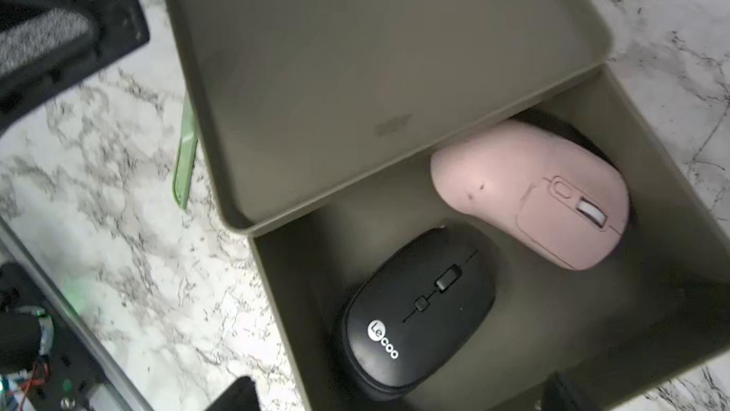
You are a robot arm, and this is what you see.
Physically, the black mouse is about 3.5 inches in length.
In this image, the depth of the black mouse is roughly 7.1 inches.
